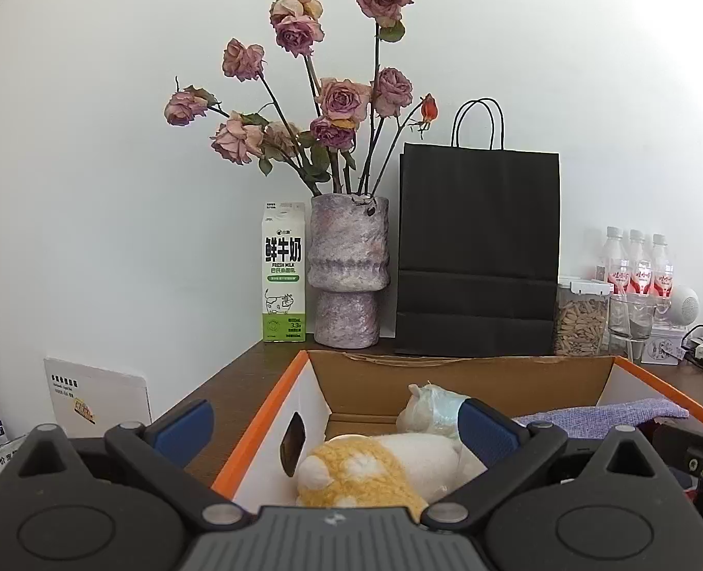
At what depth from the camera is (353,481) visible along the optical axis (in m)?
0.188

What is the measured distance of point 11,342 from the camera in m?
0.912

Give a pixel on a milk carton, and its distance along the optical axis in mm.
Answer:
[283,271], 638 mm

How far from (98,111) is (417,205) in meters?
0.834

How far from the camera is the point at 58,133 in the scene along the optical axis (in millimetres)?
786

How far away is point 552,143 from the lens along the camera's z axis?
2.081ft

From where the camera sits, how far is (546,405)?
13.90 inches

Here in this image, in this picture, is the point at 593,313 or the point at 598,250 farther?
the point at 598,250

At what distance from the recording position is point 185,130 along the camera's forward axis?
2.408ft

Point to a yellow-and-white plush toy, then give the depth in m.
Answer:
[375, 467], 0.198 m

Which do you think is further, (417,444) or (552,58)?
(552,58)

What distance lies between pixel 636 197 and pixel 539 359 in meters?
0.544

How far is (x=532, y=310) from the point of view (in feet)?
1.856

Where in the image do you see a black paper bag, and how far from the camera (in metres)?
(478, 250), 0.577 metres

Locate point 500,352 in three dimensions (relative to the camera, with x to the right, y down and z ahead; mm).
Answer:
(241, 105, 580)

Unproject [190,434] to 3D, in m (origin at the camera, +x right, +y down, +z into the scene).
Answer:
(-0.053, 0.049, 0.113)

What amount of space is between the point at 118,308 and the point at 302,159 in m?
0.597

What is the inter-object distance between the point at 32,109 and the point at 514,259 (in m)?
1.362

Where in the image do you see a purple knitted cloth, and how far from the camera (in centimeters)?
[606,410], 23.3 centimeters

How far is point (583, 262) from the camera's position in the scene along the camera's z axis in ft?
2.142

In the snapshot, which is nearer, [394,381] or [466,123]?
[394,381]
